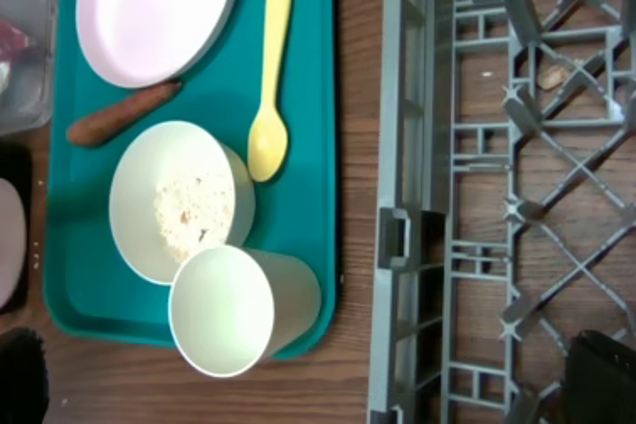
Carrying the bowl near [182, 179] to the dish rack near [613, 162] means a horizontal move to the right in the frame.
In image coordinates, the teal tray near [103, 305] lies on the following side of the gripper: left.
toward the teal tray near [103, 305], the camera-relative depth direction for the dish rack near [613, 162]: farther
The way the bowl near [182, 179] must go, vertically in the frame, to land at the teal tray near [103, 305] is down.
Considering only the image's vertical axis, the way the teal tray near [103, 305] lies from the dish rack near [613, 162] is down.
